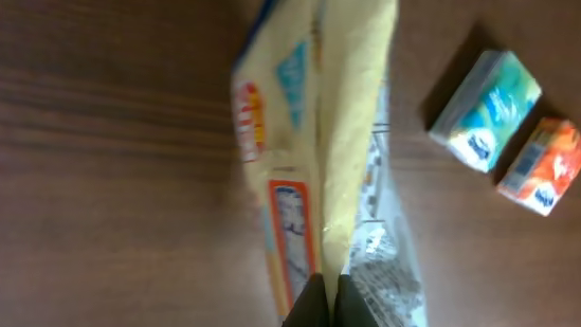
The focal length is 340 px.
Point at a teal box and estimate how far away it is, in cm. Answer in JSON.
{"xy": [486, 110], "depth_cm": 24.0}
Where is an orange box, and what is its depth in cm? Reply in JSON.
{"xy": [544, 167], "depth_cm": 29.1}
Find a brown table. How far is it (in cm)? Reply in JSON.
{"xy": [120, 188], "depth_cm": 19.3}
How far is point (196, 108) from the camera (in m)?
0.194
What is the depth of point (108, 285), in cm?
20.9
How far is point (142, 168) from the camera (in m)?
0.194
